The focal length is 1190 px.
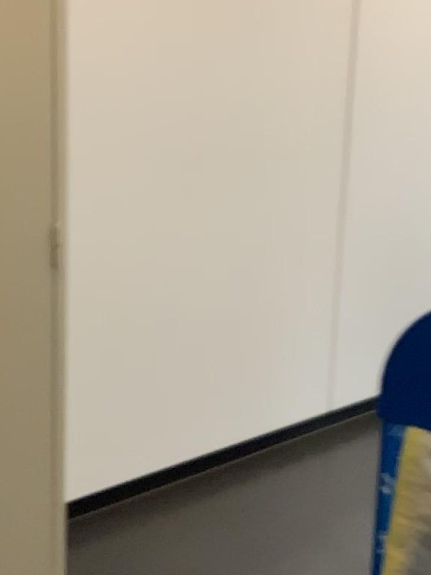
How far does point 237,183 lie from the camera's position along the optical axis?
3.40m

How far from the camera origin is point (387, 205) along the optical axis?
3.85 meters

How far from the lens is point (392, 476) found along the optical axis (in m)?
1.89

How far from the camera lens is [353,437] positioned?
388 centimetres

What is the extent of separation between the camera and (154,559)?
3090mm

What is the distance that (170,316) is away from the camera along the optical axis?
333 centimetres

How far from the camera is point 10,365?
244 centimetres

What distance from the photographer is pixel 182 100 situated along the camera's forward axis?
3.18m
